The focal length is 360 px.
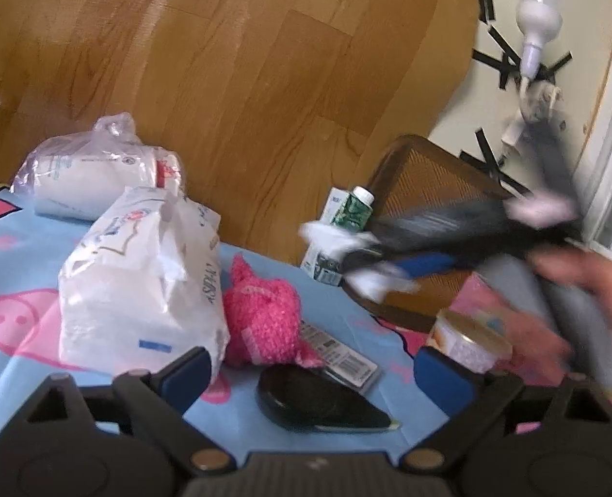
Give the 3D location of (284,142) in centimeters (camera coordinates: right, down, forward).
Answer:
(-2.8, -13.8, 45.5)

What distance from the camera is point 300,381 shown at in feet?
0.666

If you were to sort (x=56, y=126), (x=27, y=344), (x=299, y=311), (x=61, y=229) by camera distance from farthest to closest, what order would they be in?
(x=56, y=126)
(x=61, y=229)
(x=299, y=311)
(x=27, y=344)

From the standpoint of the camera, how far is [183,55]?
380 mm

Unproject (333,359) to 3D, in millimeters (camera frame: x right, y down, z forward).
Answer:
(20, 82, 260)

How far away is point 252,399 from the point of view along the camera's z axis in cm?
19.1

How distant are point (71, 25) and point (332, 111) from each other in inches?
14.71

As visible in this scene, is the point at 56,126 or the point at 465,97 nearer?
the point at 56,126

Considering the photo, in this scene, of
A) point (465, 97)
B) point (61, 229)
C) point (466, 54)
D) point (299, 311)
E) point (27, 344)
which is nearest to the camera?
point (27, 344)

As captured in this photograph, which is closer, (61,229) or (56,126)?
(61,229)

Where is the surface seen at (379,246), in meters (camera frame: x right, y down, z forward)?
(0.045, -0.001, 0.216)

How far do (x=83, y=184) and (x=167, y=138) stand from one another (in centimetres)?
15.8

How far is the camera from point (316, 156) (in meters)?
0.475

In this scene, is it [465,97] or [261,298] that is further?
[465,97]

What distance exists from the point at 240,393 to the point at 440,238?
0.147 m

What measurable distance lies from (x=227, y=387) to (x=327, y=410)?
5.8cm

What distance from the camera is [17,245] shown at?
216 millimetres

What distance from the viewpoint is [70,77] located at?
34.9 centimetres

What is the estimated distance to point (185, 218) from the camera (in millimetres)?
204

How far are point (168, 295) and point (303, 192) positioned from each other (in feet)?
1.161

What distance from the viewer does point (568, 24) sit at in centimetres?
49.0

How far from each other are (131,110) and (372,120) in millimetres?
319

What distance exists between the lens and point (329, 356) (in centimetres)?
26.2
